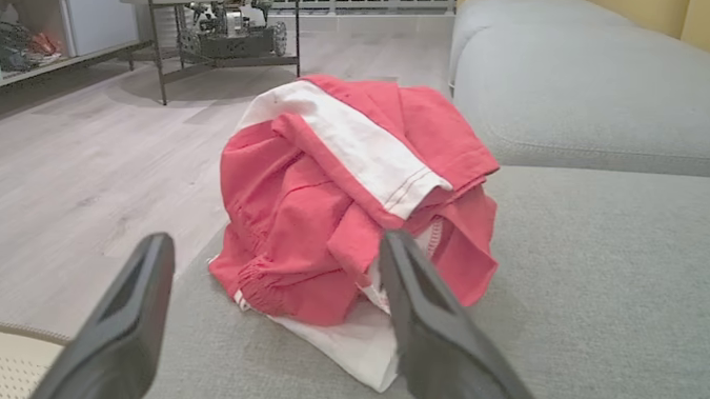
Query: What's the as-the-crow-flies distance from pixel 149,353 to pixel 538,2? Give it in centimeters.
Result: 228.5 cm
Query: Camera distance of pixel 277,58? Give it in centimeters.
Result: 242.0 cm
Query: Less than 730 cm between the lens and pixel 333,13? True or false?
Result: True
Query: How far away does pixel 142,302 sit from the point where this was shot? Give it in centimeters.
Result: 8.5 cm
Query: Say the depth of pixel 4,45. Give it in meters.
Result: 1.866 m
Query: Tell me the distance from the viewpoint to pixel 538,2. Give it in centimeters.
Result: 209.4 cm
